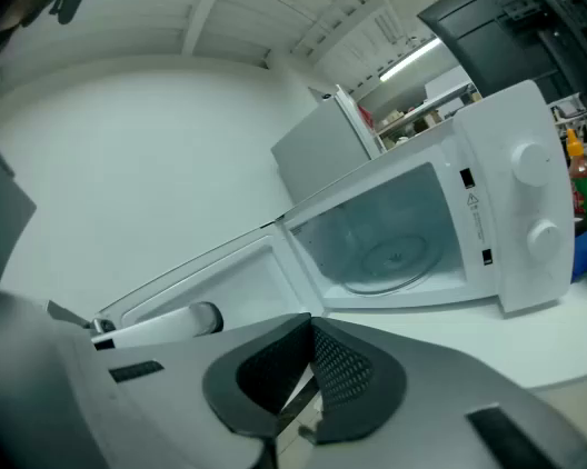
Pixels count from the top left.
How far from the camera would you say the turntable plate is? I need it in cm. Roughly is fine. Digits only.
38

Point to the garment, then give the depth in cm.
Not found

